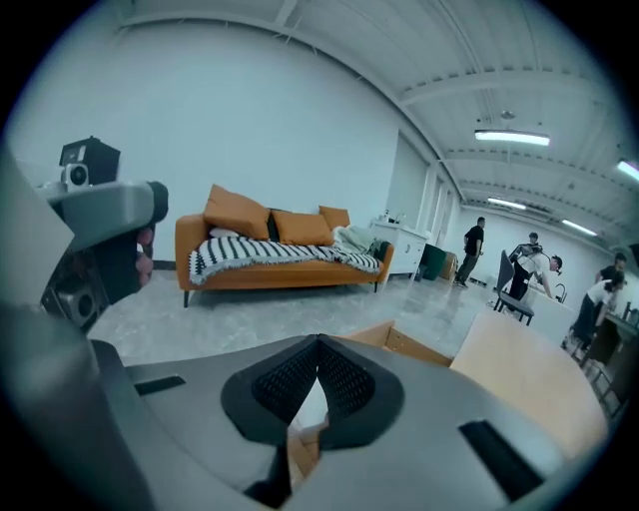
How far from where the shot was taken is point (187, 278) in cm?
65.1

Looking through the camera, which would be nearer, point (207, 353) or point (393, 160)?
point (207, 353)

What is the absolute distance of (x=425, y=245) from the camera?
2417mm

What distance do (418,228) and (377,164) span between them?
2.070 metres

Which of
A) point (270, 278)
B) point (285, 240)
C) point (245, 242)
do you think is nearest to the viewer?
point (270, 278)

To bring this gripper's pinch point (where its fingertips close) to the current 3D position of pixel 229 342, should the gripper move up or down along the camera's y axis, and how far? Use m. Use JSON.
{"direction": "down", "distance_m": 0.348}

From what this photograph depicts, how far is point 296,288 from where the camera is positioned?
1.329 meters

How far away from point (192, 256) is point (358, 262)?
113.7cm

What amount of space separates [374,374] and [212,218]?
1.089 m

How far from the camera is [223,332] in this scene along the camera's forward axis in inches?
26.11

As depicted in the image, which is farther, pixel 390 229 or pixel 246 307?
pixel 390 229

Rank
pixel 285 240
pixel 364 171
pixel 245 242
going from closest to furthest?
pixel 245 242
pixel 285 240
pixel 364 171

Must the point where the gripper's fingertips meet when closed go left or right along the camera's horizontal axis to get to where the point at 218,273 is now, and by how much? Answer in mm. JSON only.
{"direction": "left", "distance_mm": 530}

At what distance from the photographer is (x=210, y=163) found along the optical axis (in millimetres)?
992

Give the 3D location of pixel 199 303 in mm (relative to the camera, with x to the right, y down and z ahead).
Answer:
(-784, 283, 808)

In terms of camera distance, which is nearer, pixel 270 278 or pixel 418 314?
pixel 270 278

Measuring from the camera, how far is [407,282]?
2228mm

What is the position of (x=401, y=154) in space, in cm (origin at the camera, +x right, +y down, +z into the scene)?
(149.7, -193.9, 221.3)

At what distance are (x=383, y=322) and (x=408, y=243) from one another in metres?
1.955

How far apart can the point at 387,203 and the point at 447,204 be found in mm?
3154

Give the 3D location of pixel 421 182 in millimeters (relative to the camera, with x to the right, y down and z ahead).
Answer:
(2278, -1749, 2765)

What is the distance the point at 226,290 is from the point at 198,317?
351mm

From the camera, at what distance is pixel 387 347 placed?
14.44 inches

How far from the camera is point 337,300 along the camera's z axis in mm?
1274

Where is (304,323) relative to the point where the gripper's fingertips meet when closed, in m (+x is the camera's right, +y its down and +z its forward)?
(-0.091, 0.344, 0.791)

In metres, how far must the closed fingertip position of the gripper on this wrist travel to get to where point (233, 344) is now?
0.741

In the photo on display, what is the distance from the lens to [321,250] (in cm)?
118.3
